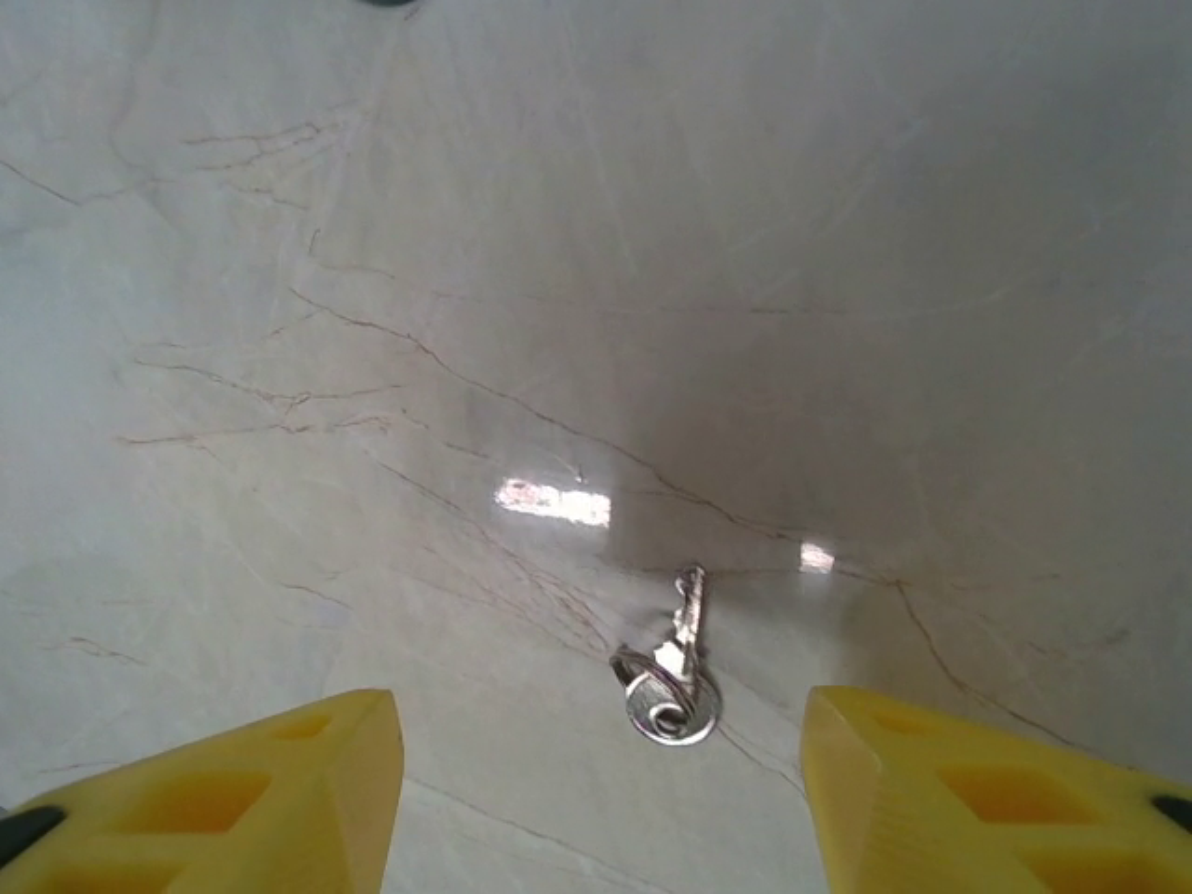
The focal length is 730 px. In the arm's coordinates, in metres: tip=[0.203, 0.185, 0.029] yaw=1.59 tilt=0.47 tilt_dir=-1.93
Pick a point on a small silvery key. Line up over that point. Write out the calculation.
Small silvery key: at (671, 675)
Going straight down, the gripper lands at: (659, 642)
Error right in the image: about 0.002 m
Error up in the image: about -0.005 m
Image right, in the arm's axes = (cos(yaw), sin(yaw)) = (cos(1.59), sin(1.59)) = (-0.019, 1.000)
Image up, in the arm's axes = (-sin(yaw), cos(yaw)) = (-1.000, -0.019)
Move = error right * image right + error up * image up = 0.002 * (-0.019, 1.000) + (-0.005) * (-1.000, -0.019) = (0.005, 0.002) m
New position = tip + move = (0.203, 0.185) + (0.005, 0.002) = (0.208, 0.187) m
Length of the move = sqrt(0.005^2 + 0.002^2) = 0.005 m
Lined up to begin with (within 0.02 m)? 0.005 < 0.02, so yes
